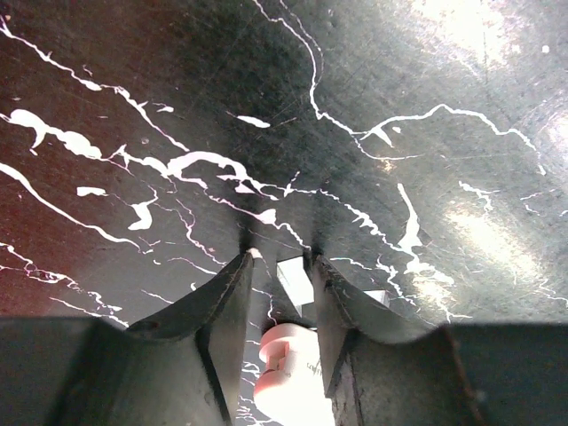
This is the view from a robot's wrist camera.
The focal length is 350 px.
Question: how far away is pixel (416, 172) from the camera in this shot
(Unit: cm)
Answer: ~12.2 cm.

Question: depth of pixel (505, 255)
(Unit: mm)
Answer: ~147 mm.

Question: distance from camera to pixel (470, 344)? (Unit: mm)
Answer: ~36 mm.

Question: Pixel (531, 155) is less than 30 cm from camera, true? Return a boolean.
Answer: True

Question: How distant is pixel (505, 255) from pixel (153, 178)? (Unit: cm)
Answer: ~14.7 cm.

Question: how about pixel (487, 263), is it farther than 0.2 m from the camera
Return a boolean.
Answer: False

